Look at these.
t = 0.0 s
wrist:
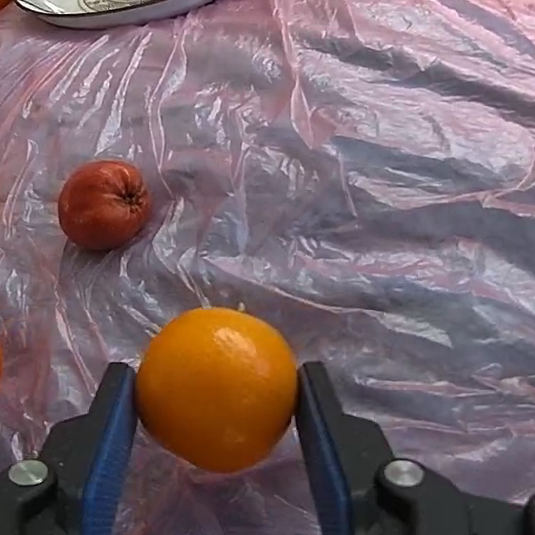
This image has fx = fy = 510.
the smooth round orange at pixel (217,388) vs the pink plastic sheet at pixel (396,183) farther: pink plastic sheet
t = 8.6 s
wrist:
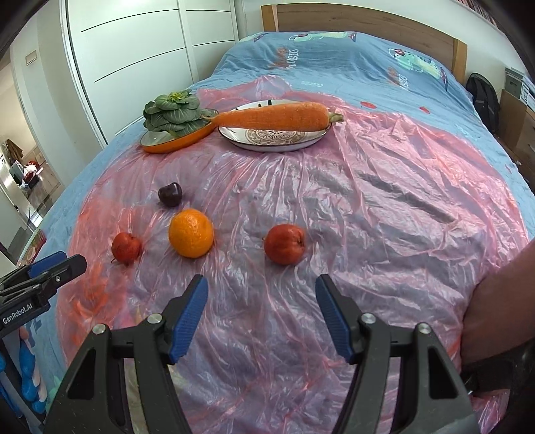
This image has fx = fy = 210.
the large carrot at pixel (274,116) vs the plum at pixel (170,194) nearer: plum
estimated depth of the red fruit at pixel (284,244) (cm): 15.5
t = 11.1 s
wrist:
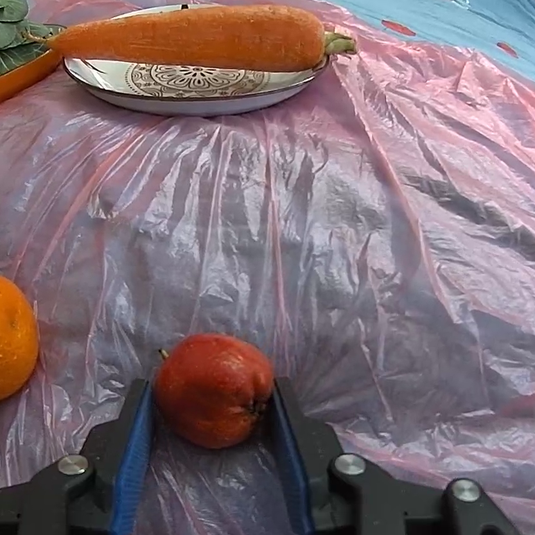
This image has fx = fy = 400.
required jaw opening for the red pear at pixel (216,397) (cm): 3.1
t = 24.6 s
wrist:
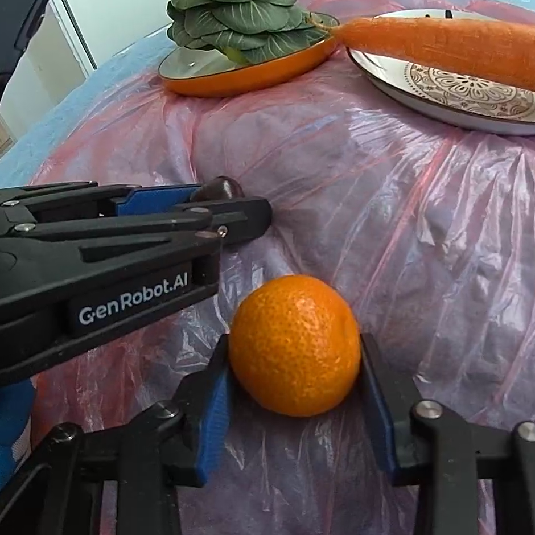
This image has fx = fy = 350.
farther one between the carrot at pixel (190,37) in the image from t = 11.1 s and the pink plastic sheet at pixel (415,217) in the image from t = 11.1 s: carrot
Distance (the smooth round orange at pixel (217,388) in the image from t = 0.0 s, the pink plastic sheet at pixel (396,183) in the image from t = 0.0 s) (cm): 10.5
